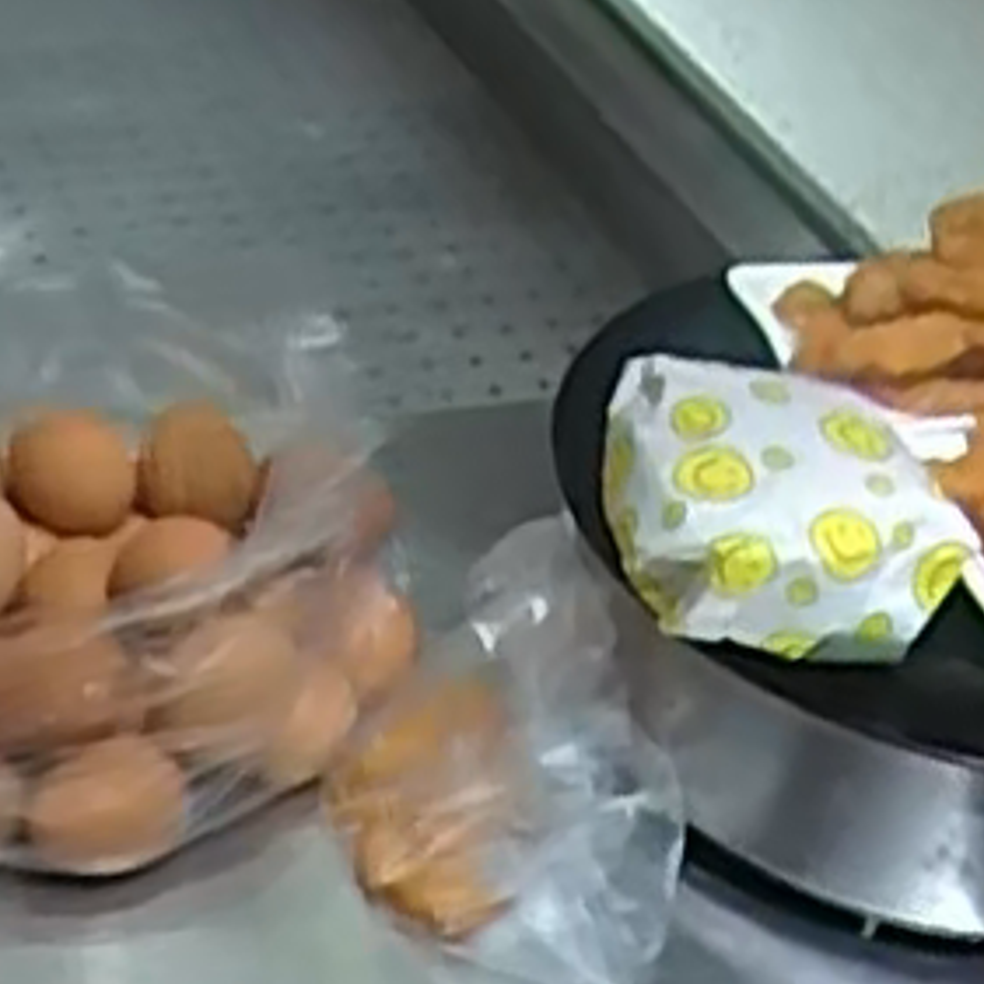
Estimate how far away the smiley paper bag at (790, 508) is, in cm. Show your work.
Endpoints: (606, 525), (969, 525)
Physical size ~ 12.0 cm
Size in the image = 969 - 606 = 363 px
Focal length ~ 2090 px
Depth = focal length * physical size / size in the image = 2090 * 12.0 / 363 = 69.1 cm
